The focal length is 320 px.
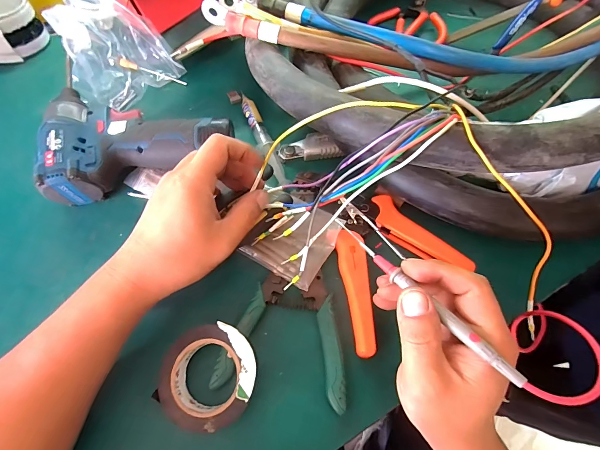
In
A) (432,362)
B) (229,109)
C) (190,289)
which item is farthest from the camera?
(229,109)

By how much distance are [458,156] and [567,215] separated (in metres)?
0.124

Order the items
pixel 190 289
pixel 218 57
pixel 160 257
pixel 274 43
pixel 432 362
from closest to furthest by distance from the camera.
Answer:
pixel 432 362 < pixel 160 257 < pixel 190 289 < pixel 274 43 < pixel 218 57

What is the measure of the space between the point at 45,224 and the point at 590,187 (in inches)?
21.18

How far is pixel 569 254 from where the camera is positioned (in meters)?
0.296

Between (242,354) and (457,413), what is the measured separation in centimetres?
14.3

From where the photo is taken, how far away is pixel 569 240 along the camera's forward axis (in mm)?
293

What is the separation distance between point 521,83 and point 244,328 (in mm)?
415

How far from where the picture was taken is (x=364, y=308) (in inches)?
10.32

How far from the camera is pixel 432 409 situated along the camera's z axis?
7.49 inches

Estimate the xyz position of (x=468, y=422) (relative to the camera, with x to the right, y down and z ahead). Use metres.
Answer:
(0.099, 0.116, 0.190)

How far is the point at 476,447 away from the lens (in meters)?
0.197

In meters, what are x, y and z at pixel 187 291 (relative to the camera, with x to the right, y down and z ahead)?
(-0.099, 0.059, 0.283)

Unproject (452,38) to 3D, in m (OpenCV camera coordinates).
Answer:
(0.218, -0.266, 0.460)

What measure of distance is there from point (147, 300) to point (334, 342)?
5.69 inches

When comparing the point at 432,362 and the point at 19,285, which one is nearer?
the point at 432,362

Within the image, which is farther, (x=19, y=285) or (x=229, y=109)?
(x=229, y=109)

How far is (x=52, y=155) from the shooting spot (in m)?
0.293

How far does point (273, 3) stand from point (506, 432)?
1.229 m

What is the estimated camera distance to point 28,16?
43.7 cm

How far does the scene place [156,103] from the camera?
413 millimetres

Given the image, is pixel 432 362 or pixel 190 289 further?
pixel 190 289

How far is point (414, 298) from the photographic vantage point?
0.630 feet
